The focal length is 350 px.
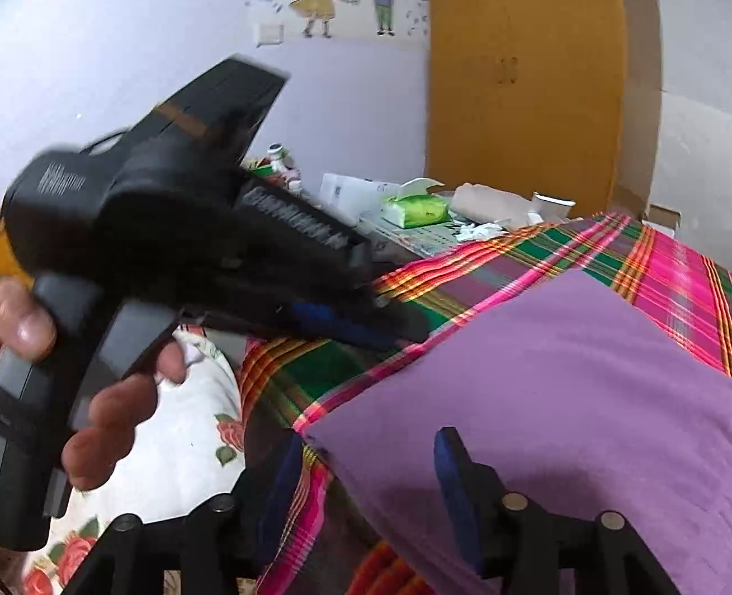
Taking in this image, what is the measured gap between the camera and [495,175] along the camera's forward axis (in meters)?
1.134

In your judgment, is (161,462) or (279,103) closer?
(161,462)

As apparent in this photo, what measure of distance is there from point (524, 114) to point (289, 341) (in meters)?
1.119

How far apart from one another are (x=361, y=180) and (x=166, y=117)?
999mm

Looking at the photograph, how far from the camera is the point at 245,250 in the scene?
0.087 metres

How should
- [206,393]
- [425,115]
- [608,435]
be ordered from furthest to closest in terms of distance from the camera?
[425,115]
[206,393]
[608,435]

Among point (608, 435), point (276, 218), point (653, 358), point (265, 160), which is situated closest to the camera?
point (276, 218)

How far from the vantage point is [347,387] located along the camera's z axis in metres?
0.176

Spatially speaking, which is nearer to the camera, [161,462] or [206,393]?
[161,462]

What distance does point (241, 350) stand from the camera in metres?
0.789

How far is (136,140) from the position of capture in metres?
0.076

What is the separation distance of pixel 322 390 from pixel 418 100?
1.439 meters

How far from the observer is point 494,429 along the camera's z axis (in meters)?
0.136

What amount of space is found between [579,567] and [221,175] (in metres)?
0.130

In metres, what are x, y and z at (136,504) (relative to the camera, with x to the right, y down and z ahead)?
(-0.362, 0.304, 0.370)

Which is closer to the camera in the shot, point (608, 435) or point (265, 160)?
point (608, 435)

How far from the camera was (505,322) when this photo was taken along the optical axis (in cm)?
18.6

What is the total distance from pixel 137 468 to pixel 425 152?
1480mm

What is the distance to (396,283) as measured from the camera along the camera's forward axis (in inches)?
10.80

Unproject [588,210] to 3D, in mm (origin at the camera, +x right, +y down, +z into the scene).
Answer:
(672, -290, 870)

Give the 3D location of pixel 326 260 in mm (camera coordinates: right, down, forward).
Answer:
(-11, -10, 94)

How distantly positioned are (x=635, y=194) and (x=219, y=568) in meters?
1.420

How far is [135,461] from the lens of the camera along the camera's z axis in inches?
17.17
